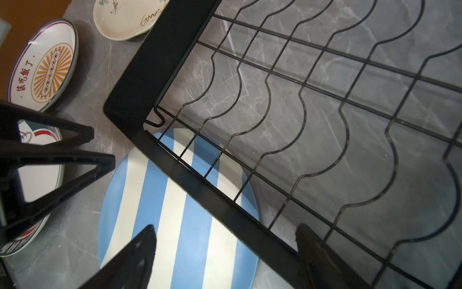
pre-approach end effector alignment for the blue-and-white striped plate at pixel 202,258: Left: 2.6 centimetres / down: 9.4 centimetres.
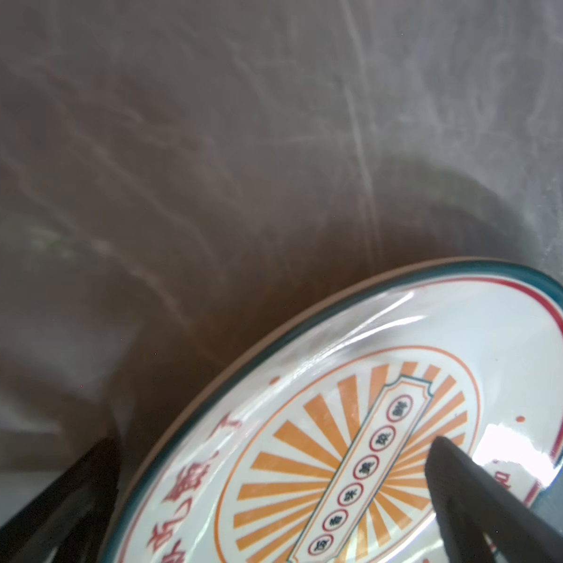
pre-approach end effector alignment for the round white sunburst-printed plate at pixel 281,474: Right: 0.2 centimetres / down: 2.1 centimetres.
